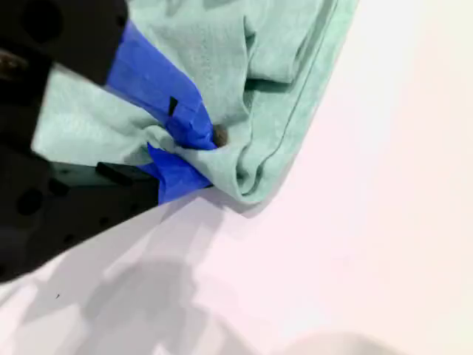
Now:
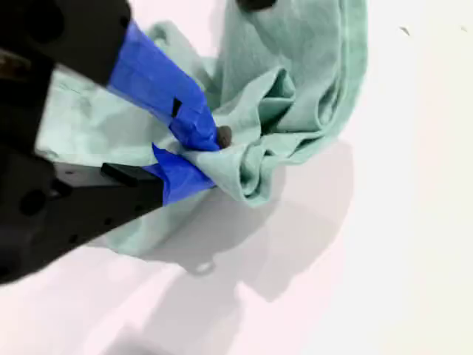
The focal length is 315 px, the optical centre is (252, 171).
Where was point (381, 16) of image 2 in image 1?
out of view
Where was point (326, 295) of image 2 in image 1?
[282, 254]
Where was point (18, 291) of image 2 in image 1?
out of view
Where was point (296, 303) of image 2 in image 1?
[248, 263]
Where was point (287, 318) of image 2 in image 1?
[236, 279]
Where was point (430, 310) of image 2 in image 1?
[402, 271]
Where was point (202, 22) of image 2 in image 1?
out of view
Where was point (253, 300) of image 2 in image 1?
[200, 259]
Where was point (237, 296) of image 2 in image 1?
[183, 255]
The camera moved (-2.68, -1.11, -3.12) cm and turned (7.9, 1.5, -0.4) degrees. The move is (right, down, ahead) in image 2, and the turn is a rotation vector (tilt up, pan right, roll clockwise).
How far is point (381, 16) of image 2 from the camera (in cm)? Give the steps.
Match in image 1: out of view, so can't triangulate
Estimated depth ≈ 23.8 cm
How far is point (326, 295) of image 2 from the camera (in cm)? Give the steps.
Match in image 1: (282, 254)
Lens distortion: too large to triangulate
Estimated depth ≈ 15.4 cm
